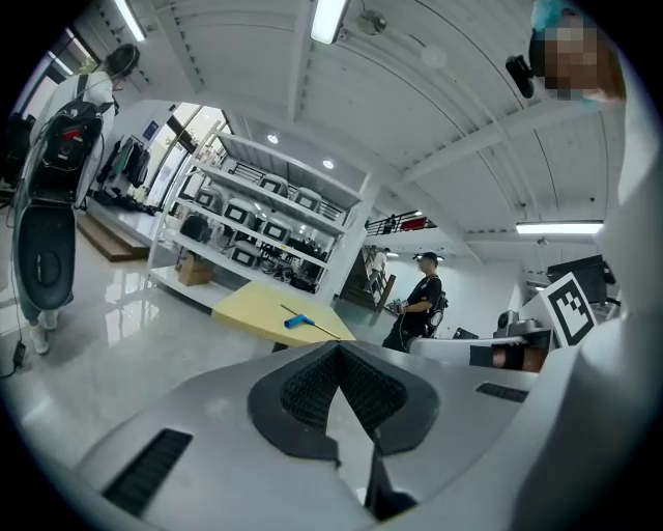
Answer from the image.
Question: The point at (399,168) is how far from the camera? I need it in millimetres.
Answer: 2224 millimetres

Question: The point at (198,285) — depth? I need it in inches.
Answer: 58.5 inches

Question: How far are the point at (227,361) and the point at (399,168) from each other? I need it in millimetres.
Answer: 3267 millimetres

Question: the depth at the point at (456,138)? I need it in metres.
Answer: 1.227 metres

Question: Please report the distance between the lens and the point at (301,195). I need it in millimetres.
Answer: 1575 millimetres

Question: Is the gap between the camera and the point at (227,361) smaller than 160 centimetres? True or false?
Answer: true

